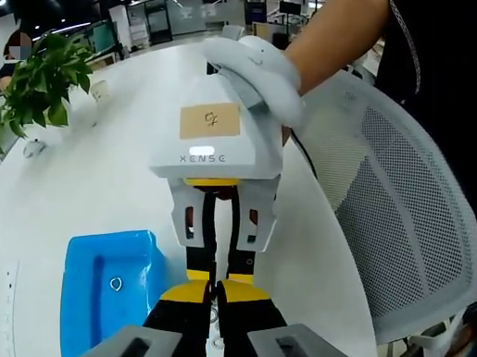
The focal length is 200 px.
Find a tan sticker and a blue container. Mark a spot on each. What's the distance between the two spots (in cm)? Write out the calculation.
Tan sticker: at (216, 119), depth ~ 7.8 cm
Blue container: at (115, 272), depth ~ 21.6 cm
Difference in the image plane ~ 18.6 cm
Depth difference = 21.6 - 7.8 = 13.8 cm
Distance = sqrt(difference in the image plane**2 + depth difference**2) = sqrt(18.6**2 + 13.8**2) = 23.2 cm
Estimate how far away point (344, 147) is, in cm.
29.9
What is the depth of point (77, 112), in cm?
59.6
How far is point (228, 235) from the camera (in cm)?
24.2
